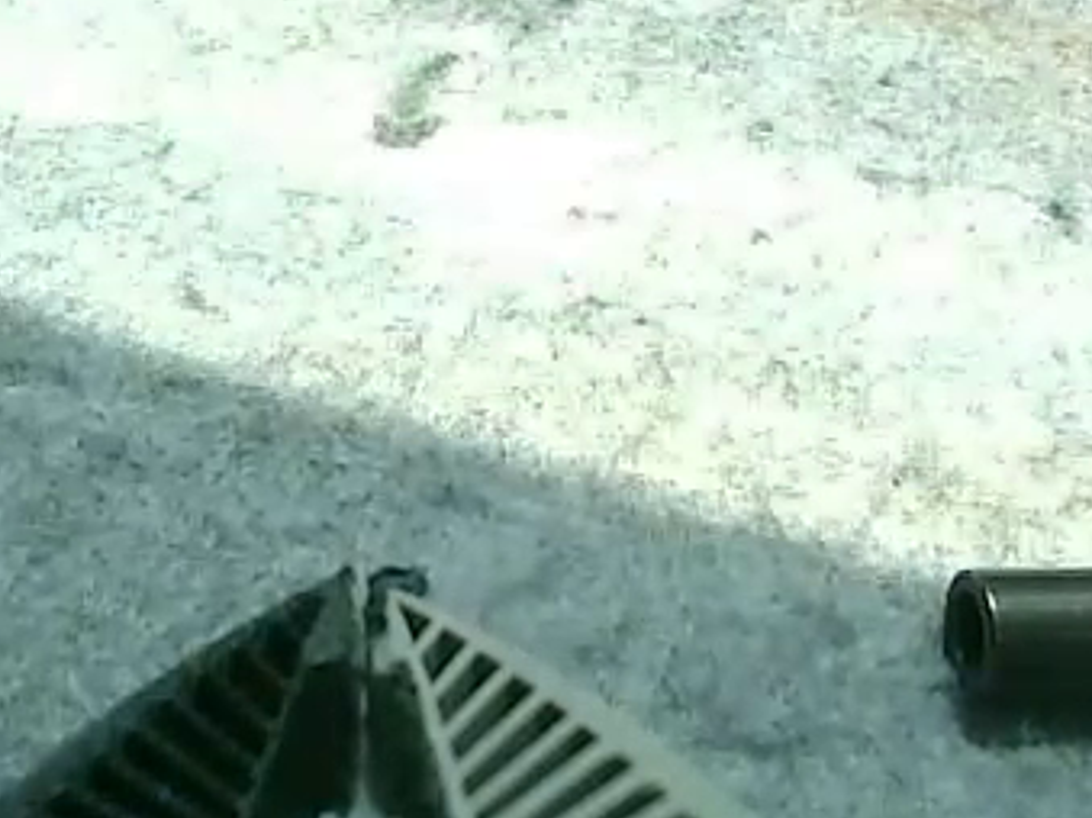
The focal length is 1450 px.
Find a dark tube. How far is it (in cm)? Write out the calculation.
Location: (1035, 636)
Edge pixels: (1090, 571), (1090, 706)
Span in pixels = 706 - 571 = 135 px
Physical span ≈ 1.8 cm
Depth = focal length * physical span / span in pixels = 1450 * 1.8 / 135 = 19.3 cm
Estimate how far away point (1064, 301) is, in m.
0.250
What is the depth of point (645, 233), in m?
0.256
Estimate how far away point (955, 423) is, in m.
0.233
